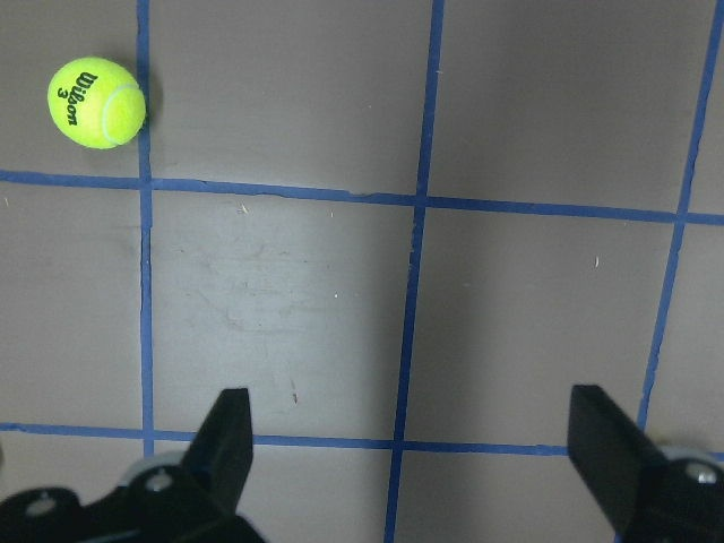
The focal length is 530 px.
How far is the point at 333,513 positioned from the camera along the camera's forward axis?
0.525m

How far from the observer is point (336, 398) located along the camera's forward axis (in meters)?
0.499

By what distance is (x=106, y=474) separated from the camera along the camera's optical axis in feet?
1.659

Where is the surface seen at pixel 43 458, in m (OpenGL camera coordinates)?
(-0.311, -0.179, -0.499)

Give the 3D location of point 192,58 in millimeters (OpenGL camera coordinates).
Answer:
(-145, 172, -430)

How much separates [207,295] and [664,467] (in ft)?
1.380

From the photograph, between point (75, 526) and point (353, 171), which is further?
point (353, 171)

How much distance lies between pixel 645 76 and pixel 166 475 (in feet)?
1.599

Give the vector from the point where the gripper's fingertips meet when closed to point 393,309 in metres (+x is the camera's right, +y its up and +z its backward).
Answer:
(0.008, 0.002, -0.323)

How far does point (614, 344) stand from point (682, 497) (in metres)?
0.446

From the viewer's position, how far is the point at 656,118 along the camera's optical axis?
0.457m

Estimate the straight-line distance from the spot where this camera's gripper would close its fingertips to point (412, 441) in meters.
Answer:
0.376

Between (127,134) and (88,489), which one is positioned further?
(88,489)

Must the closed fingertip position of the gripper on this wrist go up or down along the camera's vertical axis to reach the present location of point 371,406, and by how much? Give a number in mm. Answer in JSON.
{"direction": "down", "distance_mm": 91}

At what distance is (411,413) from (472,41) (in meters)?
0.336

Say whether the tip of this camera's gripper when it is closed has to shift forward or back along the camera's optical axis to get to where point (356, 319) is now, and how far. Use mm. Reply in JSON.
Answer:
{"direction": "forward", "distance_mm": 324}

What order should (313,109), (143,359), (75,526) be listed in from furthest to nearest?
(143,359) → (313,109) → (75,526)

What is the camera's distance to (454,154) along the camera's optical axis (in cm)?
45.6

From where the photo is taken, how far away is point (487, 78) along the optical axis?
1.456ft

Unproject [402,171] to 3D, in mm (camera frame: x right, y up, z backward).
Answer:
(26, 85, -457)

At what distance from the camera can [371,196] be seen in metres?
0.460

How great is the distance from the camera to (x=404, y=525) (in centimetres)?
53.1

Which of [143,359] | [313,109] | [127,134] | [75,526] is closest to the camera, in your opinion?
[75,526]

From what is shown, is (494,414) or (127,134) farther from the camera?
(494,414)

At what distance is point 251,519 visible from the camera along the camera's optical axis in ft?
1.713

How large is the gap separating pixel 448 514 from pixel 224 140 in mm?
416

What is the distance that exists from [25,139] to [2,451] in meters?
0.292
